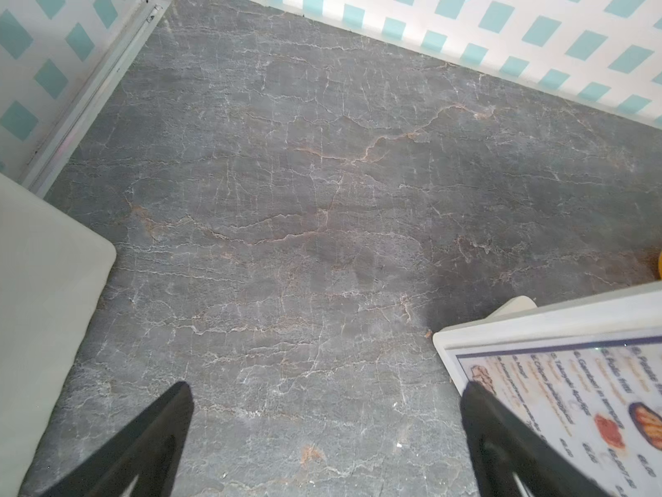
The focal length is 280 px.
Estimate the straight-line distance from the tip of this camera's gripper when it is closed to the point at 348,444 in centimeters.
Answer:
17.0

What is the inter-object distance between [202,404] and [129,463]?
0.182 metres

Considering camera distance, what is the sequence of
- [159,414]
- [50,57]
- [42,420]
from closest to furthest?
[159,414]
[42,420]
[50,57]

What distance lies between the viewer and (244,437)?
0.223m

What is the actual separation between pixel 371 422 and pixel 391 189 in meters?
0.211

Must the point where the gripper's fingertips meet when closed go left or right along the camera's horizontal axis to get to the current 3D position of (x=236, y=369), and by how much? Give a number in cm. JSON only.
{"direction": "left", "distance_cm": 7.8}

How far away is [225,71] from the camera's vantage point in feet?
1.054

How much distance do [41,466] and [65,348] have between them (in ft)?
0.266

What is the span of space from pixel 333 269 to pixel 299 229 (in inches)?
1.98

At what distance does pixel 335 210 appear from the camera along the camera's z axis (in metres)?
0.289

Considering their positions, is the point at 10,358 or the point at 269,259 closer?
the point at 10,358

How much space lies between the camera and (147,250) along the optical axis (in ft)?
0.830

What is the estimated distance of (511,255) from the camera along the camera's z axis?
11.86 inches

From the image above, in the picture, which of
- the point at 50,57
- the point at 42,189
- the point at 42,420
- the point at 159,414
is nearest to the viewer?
the point at 159,414

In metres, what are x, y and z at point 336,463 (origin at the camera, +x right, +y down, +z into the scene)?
(0.004, 0.161, 0.227)

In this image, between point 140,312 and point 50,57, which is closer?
point 140,312

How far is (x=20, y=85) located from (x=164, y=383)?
33.3 cm

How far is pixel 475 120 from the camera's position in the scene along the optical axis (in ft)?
1.141

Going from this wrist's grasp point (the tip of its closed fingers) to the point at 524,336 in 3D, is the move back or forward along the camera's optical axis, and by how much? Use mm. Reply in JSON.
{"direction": "forward", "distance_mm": 72}

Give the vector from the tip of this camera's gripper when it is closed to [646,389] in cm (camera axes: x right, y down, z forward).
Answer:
(14.2, 1.1, 3.2)

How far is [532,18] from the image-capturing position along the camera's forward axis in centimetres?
34.4

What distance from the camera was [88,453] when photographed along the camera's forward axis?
0.206 meters

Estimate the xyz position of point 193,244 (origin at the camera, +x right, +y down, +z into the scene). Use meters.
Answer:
(-0.131, -0.004, 0.260)

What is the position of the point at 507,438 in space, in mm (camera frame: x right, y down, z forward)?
(46, 46, 75)

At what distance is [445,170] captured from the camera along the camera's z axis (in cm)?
32.1

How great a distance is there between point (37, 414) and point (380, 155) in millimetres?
356

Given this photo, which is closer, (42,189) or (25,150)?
(42,189)
